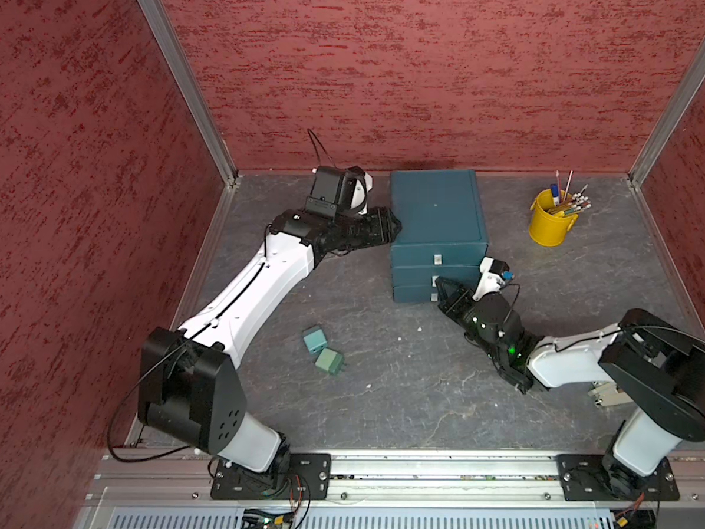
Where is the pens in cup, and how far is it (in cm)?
(569, 203), 95.6 cm
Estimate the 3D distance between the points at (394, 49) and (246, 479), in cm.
87.5
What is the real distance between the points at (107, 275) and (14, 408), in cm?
23.8
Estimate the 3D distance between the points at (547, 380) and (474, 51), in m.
0.704
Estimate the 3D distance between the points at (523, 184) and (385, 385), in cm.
67.6
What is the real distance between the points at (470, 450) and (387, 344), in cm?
25.7
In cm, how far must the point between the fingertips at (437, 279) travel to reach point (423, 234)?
11.8
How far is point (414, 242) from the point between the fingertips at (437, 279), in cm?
11.9
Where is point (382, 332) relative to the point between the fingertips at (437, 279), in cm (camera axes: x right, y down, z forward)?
-11.7, 12.3, 4.7
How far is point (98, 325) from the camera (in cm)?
75.5
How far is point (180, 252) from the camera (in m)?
1.023
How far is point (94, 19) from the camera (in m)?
0.744
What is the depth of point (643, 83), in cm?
104.1
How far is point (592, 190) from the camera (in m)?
1.203
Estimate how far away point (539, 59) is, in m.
0.993
